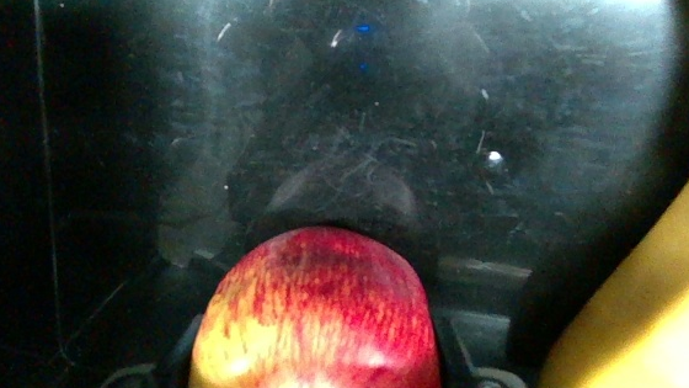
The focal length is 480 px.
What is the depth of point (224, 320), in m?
0.119
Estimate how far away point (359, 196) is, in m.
0.160
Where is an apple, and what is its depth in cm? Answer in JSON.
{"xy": [315, 362], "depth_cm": 10.9}
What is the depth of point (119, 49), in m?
0.150
